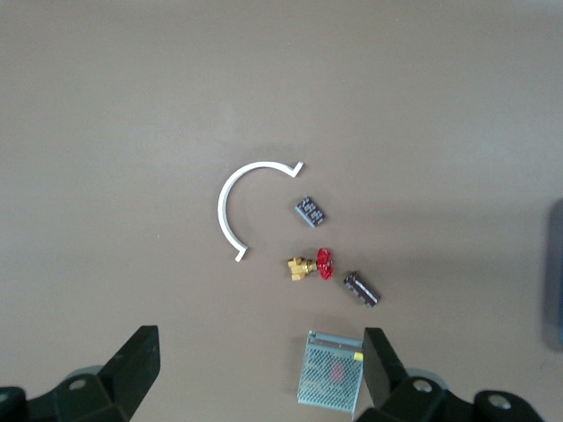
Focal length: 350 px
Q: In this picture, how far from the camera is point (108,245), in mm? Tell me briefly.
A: Relative to the camera, point (108,245) sits at a depth of 638 millimetres.
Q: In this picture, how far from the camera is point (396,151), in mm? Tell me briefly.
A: Relative to the camera, point (396,151) sits at a depth of 574 millimetres.
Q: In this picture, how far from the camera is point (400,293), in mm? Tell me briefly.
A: Relative to the camera, point (400,293) sits at a depth of 597 millimetres.
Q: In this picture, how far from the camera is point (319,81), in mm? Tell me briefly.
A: Relative to the camera, point (319,81) sits at a depth of 575 millimetres.
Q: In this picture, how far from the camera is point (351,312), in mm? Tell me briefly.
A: Relative to the camera, point (351,312) sits at a depth of 608 millimetres.
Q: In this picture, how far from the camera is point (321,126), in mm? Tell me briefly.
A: Relative to the camera, point (321,126) sits at a depth of 582 millimetres.
